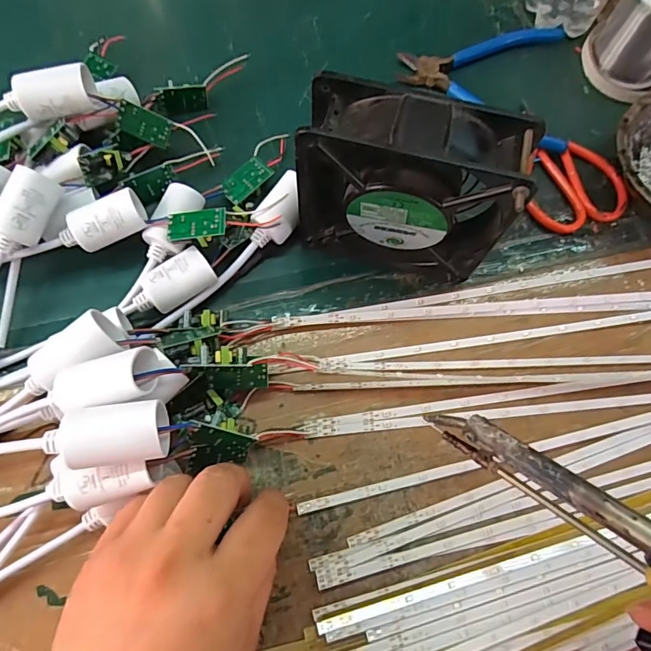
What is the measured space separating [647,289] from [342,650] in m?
0.307

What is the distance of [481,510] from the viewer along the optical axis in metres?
0.274

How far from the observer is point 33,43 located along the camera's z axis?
1.269 feet

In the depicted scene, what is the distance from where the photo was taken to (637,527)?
0.184 meters

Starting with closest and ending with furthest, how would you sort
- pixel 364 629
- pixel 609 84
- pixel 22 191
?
pixel 364 629, pixel 22 191, pixel 609 84

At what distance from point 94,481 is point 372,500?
153 mm

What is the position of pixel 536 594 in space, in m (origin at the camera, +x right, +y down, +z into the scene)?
(0.118, 0.150, 0.258)

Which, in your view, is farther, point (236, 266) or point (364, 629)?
point (236, 266)

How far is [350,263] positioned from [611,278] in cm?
18.6

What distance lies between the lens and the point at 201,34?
0.399 meters

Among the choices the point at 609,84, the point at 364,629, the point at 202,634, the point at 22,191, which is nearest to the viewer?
the point at 202,634

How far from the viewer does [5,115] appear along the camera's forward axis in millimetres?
315

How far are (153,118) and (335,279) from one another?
172mm

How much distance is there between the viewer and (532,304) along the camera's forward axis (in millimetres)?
312

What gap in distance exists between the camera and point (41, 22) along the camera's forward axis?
39.2 centimetres

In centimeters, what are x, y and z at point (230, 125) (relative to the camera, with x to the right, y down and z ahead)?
(-7.6, -15.9, 36.6)

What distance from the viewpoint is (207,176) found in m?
0.344

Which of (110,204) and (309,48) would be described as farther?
(309,48)

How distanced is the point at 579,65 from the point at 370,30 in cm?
18.3

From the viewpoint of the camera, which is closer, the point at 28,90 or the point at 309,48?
the point at 28,90

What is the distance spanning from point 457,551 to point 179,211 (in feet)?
0.899

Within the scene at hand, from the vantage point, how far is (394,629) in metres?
0.250

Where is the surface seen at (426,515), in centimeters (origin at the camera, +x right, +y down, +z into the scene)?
(6.0, 11.3, 27.4)
